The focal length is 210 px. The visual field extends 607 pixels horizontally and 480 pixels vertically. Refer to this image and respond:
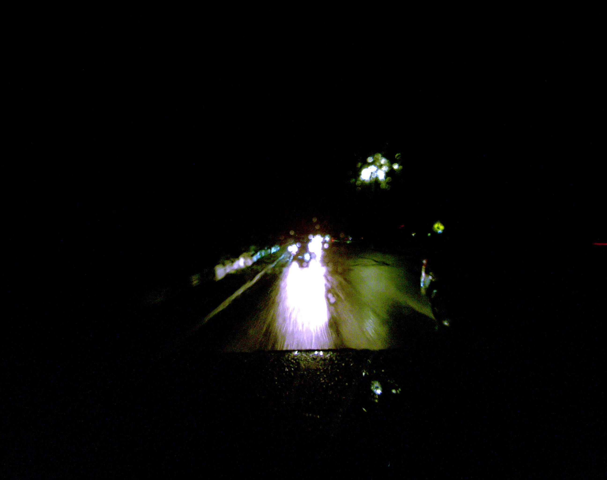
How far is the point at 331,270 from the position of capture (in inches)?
424

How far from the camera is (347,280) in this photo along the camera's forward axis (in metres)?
8.28

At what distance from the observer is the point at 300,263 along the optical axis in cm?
1457

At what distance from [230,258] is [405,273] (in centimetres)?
740

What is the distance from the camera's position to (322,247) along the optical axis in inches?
1306

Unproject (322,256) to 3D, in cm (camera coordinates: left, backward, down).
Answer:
(-158, -1851, 123)

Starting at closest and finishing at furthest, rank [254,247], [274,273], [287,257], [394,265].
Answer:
1. [274,273]
2. [394,265]
3. [254,247]
4. [287,257]

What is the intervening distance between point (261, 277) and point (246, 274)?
2.62ft

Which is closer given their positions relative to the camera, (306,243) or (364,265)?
(364,265)

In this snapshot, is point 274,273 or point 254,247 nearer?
point 274,273

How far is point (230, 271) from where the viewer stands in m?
8.11

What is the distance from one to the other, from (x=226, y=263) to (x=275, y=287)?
6.76 ft

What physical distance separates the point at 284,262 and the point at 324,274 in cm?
540

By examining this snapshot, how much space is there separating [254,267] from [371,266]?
6.30 meters

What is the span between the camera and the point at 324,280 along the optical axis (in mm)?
8234

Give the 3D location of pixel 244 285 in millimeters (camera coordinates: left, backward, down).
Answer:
(2008, -7164, 1440)

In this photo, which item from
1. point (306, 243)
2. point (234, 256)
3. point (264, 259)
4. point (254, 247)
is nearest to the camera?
point (234, 256)

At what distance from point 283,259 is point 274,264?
4107 mm

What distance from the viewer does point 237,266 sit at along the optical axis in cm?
888

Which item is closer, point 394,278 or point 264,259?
point 394,278

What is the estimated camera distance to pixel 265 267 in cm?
1138

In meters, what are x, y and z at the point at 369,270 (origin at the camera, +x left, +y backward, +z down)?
(-3.12, -10.30, 1.35)

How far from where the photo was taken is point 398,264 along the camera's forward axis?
39.5ft
